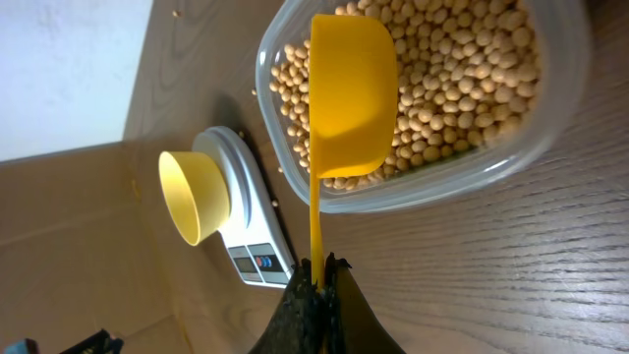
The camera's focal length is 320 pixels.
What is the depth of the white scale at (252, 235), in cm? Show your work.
Physical span ≈ 21.4 cm
Opposite edges: (212, 128), (271, 286)
Span in pixels = √((271 − 212)² + (286 − 128)²) = 169 px
Distance = focal length × physical span / span in pixels = 320 × 21.4 / 169 = 40.5 cm
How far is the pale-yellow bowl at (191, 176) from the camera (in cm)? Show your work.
Physical span ≈ 9.9 cm
Opposite edges: (180, 152), (211, 233)
Span in pixels = √((211 − 180)² + (233 − 152)²) = 87 px
Distance = focal length × physical span / span in pixels = 320 × 9.9 / 87 = 36.4 cm
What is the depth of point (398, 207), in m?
0.155
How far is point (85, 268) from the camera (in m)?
0.945
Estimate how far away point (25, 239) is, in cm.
88.2
